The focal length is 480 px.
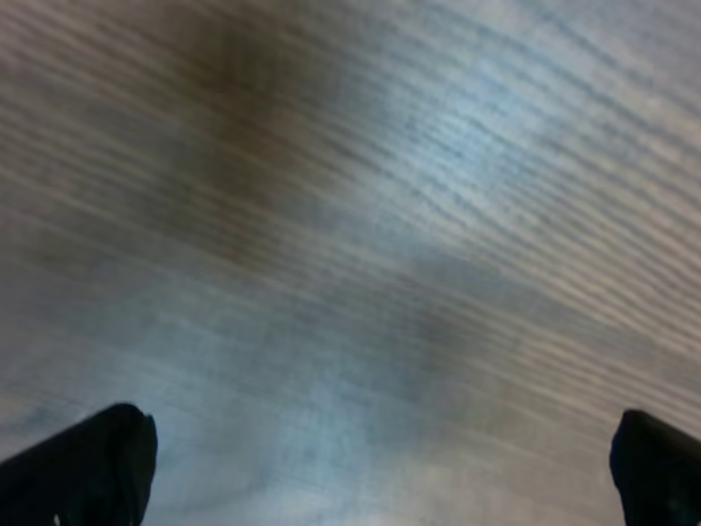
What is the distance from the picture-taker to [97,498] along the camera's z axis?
84 mm

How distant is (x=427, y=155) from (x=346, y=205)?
0.026 metres

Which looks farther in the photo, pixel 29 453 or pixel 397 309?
pixel 397 309

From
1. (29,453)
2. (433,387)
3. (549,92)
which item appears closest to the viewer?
(29,453)

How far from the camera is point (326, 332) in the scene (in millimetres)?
143

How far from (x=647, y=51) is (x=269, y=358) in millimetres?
139

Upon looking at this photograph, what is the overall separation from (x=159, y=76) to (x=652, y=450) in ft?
0.445

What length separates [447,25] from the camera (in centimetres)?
12.3

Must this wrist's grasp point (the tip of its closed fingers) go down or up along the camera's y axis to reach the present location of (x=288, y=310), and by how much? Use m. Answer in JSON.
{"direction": "up", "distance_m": 0.020}

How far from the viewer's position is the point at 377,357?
0.479 ft

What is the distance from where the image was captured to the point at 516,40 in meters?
0.125

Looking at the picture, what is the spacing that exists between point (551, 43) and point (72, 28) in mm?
123

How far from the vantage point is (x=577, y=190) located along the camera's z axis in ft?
0.446

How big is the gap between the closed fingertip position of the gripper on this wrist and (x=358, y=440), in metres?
0.062

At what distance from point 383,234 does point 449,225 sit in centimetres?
1.9

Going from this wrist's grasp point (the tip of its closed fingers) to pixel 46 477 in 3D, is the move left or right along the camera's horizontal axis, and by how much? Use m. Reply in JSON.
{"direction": "left", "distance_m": 0.048}

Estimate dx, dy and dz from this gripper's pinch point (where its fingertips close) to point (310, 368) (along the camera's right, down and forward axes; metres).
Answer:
(-0.016, -0.002, 0.051)

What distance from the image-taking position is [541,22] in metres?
0.124

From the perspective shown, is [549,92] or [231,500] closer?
[549,92]

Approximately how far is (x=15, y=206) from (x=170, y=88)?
5.2cm

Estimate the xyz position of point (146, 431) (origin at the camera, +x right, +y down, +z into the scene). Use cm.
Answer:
(-4.2, 3.5, 10.0)

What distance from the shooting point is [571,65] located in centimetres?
12.7

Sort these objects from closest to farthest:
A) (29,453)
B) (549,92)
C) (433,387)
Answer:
(29,453)
(549,92)
(433,387)

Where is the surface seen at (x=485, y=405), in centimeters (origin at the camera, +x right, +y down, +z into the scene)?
(4.4, 4.6, 15.2)

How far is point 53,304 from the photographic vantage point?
0.136 m

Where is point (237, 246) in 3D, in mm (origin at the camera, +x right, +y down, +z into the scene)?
(-32, -5, 135)

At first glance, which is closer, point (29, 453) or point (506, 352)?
point (29, 453)
